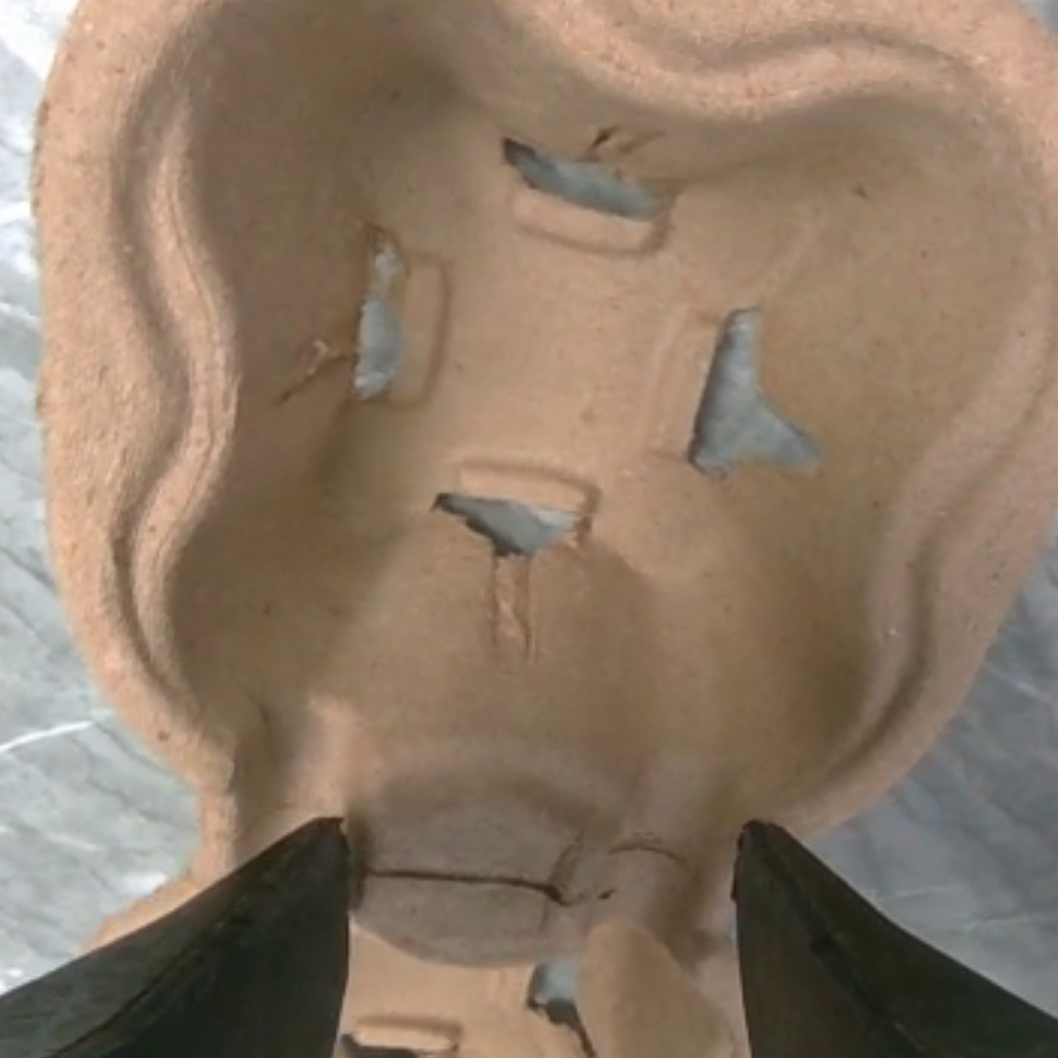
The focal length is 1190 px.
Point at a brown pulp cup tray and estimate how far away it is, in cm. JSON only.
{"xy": [560, 437], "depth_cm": 15.8}
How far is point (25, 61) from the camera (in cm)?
14.5
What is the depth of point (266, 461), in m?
0.133
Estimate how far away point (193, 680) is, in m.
0.131
